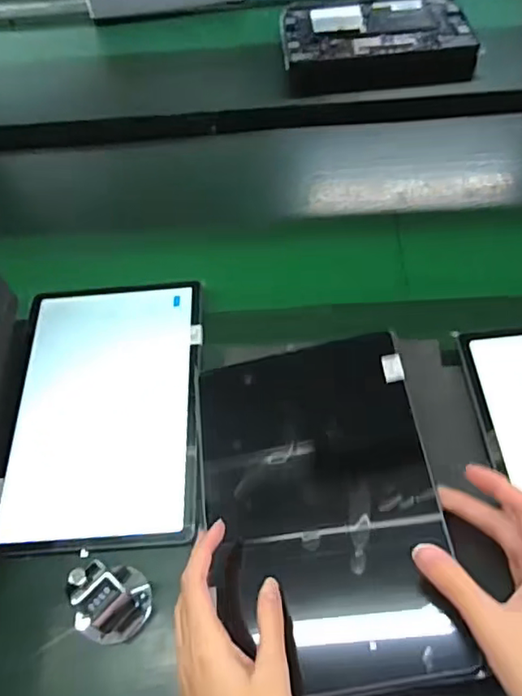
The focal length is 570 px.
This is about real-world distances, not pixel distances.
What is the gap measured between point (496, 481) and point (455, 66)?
0.682 meters

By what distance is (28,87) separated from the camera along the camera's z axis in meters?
1.061

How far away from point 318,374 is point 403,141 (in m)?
0.607

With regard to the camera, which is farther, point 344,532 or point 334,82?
point 334,82

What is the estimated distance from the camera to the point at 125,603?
1.275 ft

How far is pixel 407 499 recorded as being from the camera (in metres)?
0.386

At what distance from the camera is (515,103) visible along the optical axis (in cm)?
82.4

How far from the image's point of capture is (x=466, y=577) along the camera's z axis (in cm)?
30.4

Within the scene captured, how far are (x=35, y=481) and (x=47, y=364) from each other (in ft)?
0.359

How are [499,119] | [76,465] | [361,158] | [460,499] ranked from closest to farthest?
[460,499]
[76,465]
[499,119]
[361,158]

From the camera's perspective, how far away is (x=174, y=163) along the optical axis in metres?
1.107

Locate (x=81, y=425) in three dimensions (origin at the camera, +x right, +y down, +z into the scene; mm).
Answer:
(-159, 71, 520)

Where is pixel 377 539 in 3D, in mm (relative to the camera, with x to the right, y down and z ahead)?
(79, 131, 379)

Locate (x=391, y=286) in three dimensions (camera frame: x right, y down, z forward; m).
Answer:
(0.152, -0.069, 0.659)

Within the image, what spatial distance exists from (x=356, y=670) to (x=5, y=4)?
1.207m

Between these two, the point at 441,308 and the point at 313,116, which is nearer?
the point at 441,308

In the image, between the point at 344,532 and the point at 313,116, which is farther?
the point at 313,116

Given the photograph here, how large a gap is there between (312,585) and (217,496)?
0.320ft

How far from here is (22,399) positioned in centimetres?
51.9

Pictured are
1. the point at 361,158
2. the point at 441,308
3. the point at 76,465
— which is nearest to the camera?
the point at 76,465

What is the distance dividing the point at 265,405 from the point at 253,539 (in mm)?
109

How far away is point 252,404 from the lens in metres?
0.462

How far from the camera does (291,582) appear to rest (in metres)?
0.375
